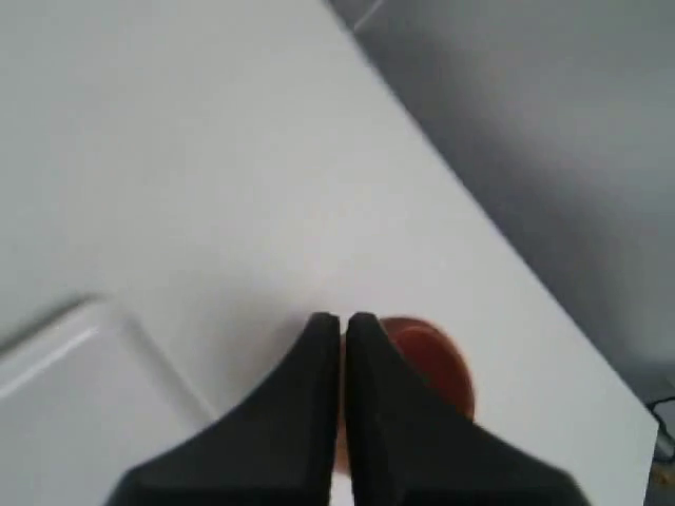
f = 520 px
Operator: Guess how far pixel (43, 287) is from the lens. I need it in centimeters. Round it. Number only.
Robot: 34
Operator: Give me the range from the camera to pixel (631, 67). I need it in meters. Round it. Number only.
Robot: 0.54
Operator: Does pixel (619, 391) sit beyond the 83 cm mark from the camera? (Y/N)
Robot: N
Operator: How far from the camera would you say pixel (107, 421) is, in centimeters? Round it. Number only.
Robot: 33
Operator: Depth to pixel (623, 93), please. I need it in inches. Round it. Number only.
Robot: 22
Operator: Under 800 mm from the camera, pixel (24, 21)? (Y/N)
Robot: Y
